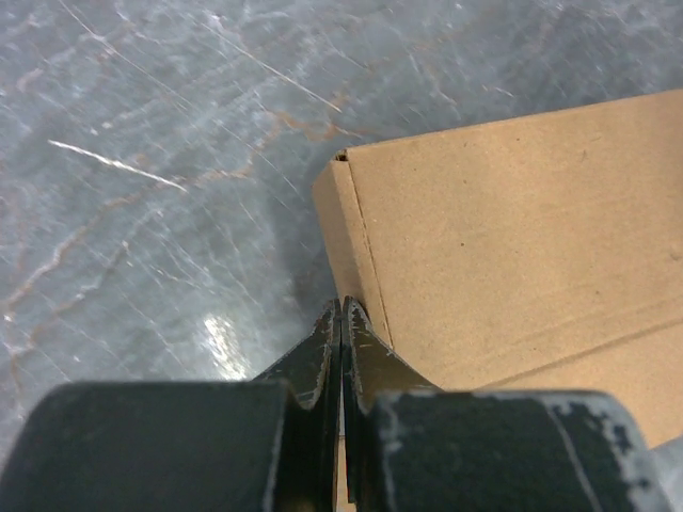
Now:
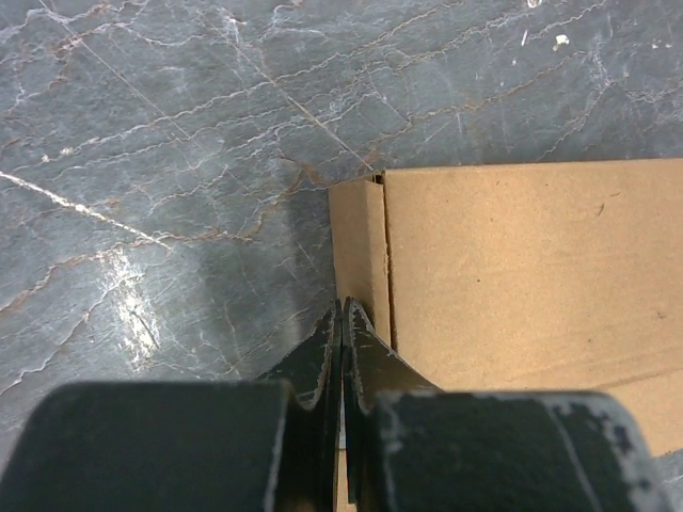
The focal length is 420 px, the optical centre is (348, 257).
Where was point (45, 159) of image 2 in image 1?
[93, 132]
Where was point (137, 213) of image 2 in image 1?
[157, 164]
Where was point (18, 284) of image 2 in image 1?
[78, 222]
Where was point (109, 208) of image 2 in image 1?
[137, 162]
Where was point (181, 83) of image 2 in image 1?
[182, 66]
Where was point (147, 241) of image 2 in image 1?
[165, 184]
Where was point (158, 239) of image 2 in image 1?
[173, 182]
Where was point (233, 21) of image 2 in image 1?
[215, 17]
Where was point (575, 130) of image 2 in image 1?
[534, 53]
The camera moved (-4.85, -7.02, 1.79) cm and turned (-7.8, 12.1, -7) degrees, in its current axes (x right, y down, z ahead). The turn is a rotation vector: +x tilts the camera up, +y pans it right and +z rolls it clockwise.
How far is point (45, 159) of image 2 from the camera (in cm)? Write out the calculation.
Match in image 1: (93, 132)
Lens distortion: small
Without the rotation = (93, 132) rotated by (7.8, -12.1, 7) degrees = (-45, -8)
Disparity in y = -8 - 159 = -167 px
Pixels from centre = -8 - 257 = -265 px
Depth = (focal length * move down - pixels from centre * move ahead) / disparity = (420 * (-7.02) - (-265) * 1.79) / (-167) = (-2948.4 - (-474.35)) / (-167) = -2474.05 / (-167) = 14.8 cm
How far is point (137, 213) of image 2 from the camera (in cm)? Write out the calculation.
Match in image 1: (157, 164)
Lens distortion: small
Without the rotation = (157, 164) rotated by (7.8, -12.1, 7) degrees = (43, 51)
Disparity in y = 51 - 213 = -162 px
Pixels from centre = 51 - 257 = -206 px
Depth = (focal length * move down - pixels from centre * move ahead) / disparity = (420 * (-7.02) - (-206) * 1.79) / (-162) = (-2948.4 - (-368.74)) / (-162) = -2579.66 / (-162) = 15.9 cm
